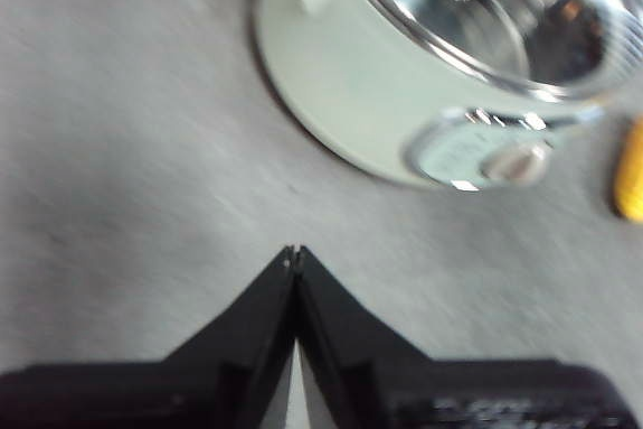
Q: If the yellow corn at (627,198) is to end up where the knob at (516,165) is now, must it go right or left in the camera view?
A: left
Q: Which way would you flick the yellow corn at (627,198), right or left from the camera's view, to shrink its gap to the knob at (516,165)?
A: left
